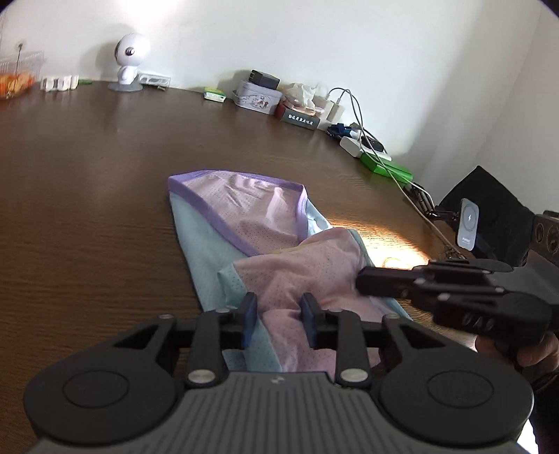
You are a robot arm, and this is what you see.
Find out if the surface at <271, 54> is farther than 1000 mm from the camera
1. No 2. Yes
1

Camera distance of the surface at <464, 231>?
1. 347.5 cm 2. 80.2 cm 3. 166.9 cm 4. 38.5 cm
4

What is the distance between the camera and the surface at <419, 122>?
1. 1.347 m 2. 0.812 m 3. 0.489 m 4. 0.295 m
2

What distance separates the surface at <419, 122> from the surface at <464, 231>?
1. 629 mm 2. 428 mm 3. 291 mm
1

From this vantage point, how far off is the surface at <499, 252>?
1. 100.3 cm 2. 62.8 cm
2

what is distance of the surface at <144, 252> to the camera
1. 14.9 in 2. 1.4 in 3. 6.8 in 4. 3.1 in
3

